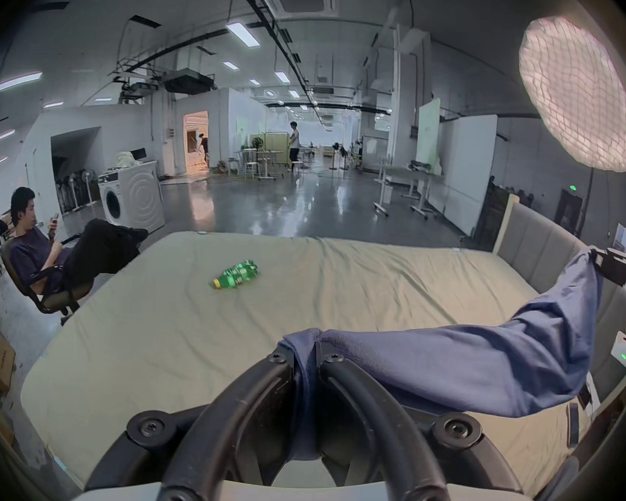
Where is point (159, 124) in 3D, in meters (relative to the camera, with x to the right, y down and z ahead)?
(-4.994, -4.218, 4.729)

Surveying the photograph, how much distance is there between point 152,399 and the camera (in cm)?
27.5

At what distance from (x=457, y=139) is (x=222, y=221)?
12.853 feet

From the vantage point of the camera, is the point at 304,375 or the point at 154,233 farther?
the point at 154,233

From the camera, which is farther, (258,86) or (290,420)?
(258,86)

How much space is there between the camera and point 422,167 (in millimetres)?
3061

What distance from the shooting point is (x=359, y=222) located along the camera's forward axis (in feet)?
8.88

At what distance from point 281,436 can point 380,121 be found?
801.1 centimetres

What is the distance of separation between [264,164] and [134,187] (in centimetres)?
389.6

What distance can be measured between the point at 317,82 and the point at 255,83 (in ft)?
7.23

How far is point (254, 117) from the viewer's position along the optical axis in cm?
622.5

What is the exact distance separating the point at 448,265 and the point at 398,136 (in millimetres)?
5425

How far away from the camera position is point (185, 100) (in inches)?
198.36

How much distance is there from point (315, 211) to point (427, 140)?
2.72 metres

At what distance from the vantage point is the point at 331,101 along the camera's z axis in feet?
20.26

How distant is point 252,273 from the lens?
2.325 ft

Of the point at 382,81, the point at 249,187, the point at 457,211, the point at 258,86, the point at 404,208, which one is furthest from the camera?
the point at 258,86

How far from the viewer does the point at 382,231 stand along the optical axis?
2.47 metres

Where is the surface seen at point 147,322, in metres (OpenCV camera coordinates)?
(-0.486, 0.211, 0.457)

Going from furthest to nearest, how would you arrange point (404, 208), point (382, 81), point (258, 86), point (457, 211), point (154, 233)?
point (258, 86) > point (382, 81) > point (404, 208) > point (457, 211) > point (154, 233)

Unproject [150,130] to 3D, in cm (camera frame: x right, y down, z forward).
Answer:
(-540.6, -408.8, 475.1)

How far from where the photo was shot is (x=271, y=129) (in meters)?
6.42

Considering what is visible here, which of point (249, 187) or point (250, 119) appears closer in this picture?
point (249, 187)
